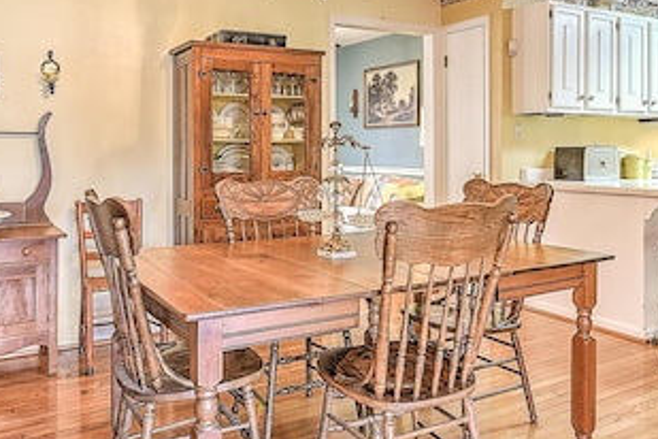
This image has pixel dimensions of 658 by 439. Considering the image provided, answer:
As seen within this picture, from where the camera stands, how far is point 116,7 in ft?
12.3

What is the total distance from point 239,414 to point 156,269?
2.41ft

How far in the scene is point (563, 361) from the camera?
3.61 meters

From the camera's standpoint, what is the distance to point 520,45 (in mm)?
4591

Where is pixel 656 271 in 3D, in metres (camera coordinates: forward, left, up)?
(3.96, -1.99, -0.30)

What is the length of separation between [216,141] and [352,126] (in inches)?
167

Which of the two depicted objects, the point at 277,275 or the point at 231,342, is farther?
the point at 277,275

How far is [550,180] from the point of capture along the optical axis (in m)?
4.93

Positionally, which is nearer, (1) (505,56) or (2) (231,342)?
(2) (231,342)

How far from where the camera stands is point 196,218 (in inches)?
147

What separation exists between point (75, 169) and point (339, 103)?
4.74 meters

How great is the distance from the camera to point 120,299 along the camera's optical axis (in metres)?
1.97

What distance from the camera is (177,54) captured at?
3895 millimetres

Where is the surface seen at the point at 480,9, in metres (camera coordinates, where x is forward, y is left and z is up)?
(4.77, -1.16, 1.61)

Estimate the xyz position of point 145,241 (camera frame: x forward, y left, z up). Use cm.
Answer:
(402, 114, -12)

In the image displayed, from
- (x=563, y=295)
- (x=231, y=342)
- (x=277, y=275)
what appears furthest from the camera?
(x=563, y=295)

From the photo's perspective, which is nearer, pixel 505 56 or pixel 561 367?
pixel 561 367

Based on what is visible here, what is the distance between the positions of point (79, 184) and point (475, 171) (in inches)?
112

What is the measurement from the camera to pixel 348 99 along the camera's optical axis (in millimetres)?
7922

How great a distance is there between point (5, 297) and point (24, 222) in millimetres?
509

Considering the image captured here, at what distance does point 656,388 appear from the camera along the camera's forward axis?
3.21 m

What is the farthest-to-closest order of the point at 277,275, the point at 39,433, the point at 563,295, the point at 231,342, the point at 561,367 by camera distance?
the point at 563,295 > the point at 561,367 > the point at 39,433 > the point at 277,275 > the point at 231,342

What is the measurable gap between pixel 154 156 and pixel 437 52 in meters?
2.51
